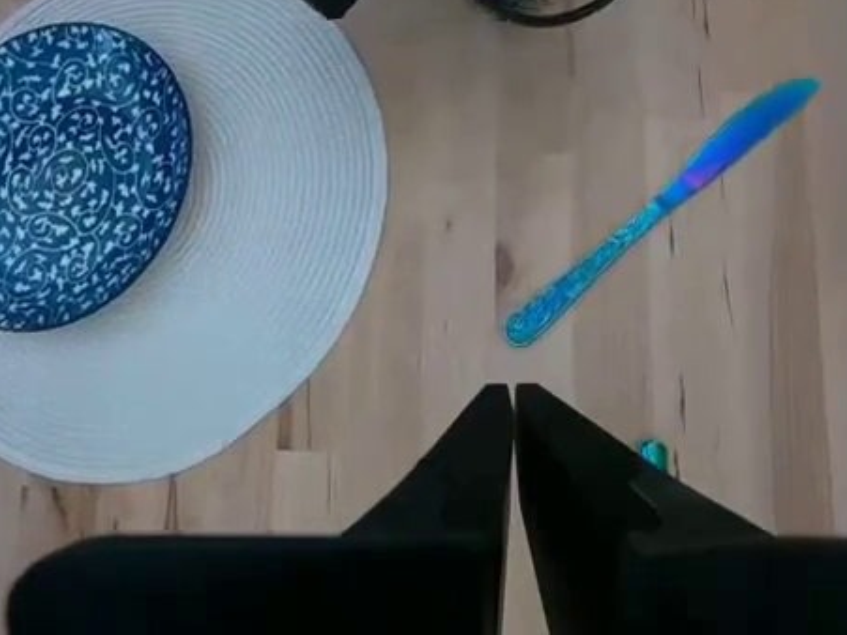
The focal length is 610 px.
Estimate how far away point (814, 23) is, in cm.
35.1
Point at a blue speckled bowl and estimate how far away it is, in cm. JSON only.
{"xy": [53, 166], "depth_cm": 41.8}
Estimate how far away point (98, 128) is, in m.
0.417
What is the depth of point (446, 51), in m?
0.390
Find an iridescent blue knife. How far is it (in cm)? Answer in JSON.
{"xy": [774, 108], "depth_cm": 34.8}
